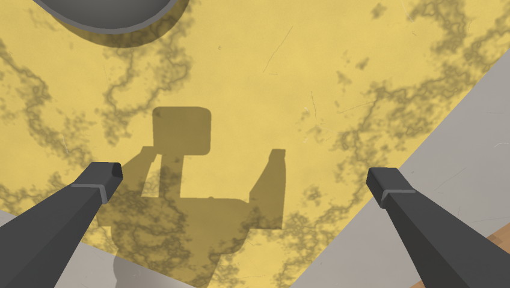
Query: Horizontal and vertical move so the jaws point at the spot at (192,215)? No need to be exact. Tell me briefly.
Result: 0.05m to the left and 0.13m down, then it's aligned.
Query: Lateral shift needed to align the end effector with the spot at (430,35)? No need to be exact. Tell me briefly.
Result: Roughly 0.13m to the right for the spot at (430,35).
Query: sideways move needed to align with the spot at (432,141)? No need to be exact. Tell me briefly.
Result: 0.15m to the right.
